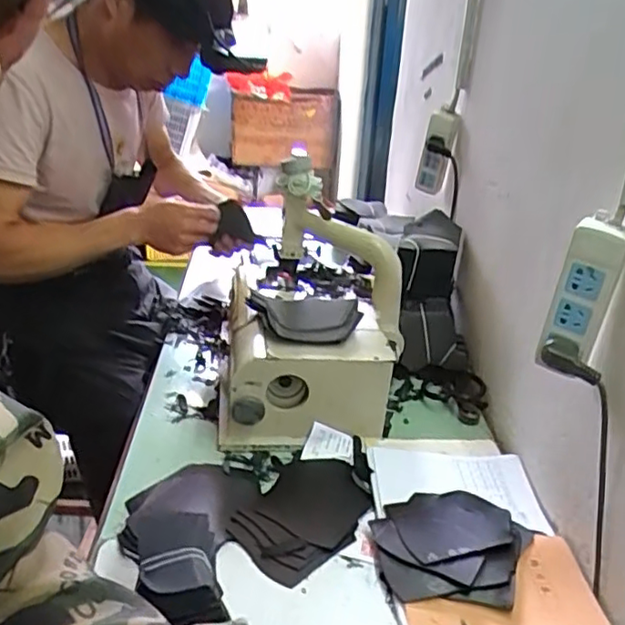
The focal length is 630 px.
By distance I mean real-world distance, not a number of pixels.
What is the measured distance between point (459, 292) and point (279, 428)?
1.448 feet

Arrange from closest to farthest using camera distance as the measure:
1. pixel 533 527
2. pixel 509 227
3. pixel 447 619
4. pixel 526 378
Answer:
pixel 447 619 → pixel 533 527 → pixel 526 378 → pixel 509 227

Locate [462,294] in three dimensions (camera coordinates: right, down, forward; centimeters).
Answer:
(26.4, -3.1, 111.3)

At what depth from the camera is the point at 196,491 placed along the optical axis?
776mm

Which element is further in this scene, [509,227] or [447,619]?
[509,227]

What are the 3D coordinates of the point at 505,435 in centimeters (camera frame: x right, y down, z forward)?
(27.5, 17.5, 90.0)

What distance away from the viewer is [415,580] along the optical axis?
0.670m

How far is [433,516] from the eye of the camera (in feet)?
2.452

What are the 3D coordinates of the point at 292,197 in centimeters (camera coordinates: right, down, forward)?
(-2.9, -17.0, 92.9)

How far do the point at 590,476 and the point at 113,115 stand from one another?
80.9 centimetres

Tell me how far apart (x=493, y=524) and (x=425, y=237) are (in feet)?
1.659

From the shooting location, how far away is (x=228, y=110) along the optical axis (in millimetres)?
2612

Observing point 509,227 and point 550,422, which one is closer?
point 550,422

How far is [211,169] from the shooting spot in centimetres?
279.8

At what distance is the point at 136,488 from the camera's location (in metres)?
0.779

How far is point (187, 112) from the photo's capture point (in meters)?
2.491

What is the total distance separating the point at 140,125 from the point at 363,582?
0.780m

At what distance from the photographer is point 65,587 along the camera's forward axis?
329 millimetres

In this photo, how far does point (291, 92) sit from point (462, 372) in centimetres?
174.0

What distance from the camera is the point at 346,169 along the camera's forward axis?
2579mm

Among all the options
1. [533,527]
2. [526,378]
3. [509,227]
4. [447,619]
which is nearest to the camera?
[447,619]

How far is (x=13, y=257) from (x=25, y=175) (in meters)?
0.118

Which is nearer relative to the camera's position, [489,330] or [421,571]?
[421,571]
